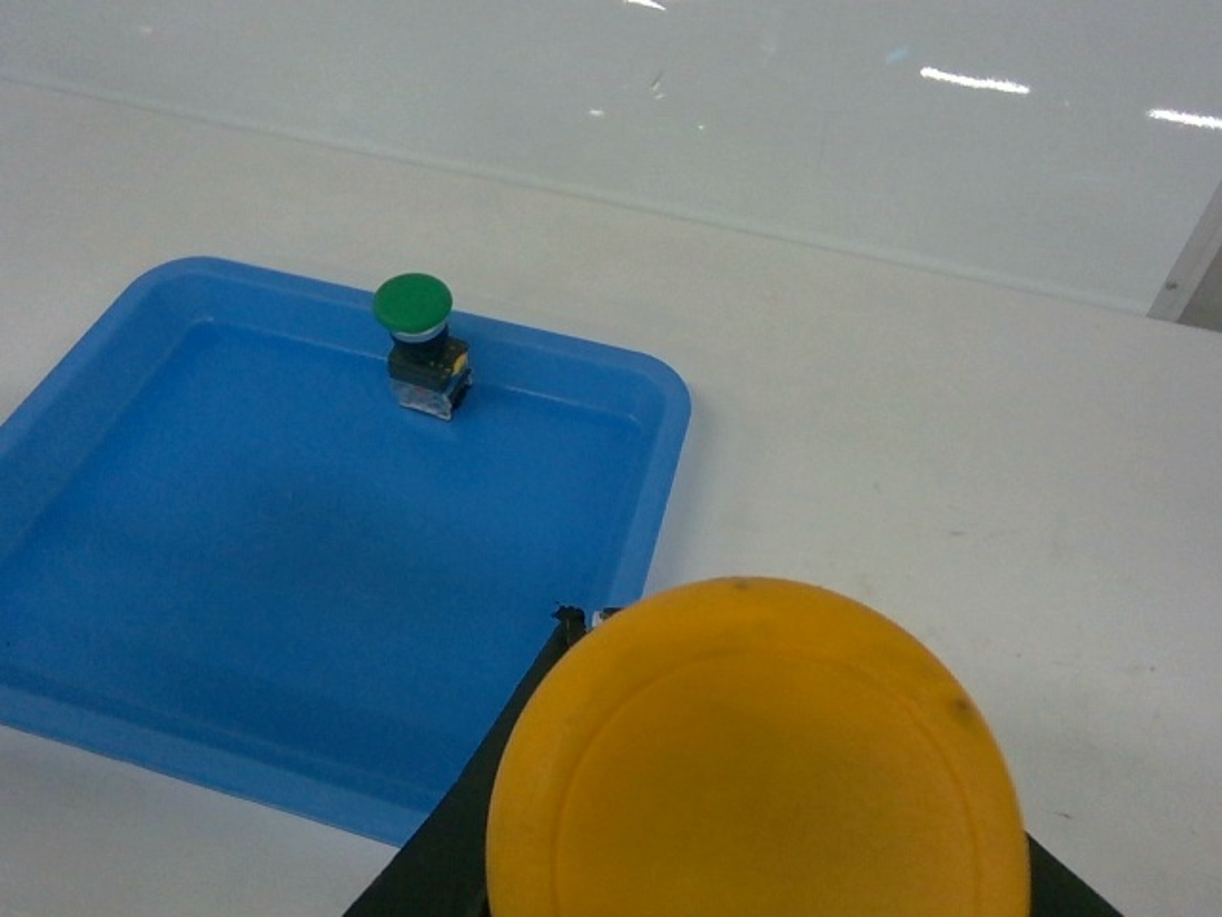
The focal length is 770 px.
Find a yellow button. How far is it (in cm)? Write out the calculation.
Pixel: (755, 786)
Edges: (506, 746), (997, 746)
Span in pixels = 997 - 506 = 491 px
Physical span ≈ 4.3 cm
Depth = focal length · physical span / span in pixels = 770 · 4.3 / 491 = 6.7 cm
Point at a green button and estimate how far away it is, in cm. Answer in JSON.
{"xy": [419, 341], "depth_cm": 37.2}
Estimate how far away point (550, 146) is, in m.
0.54
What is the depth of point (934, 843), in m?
0.06
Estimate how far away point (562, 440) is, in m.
0.42
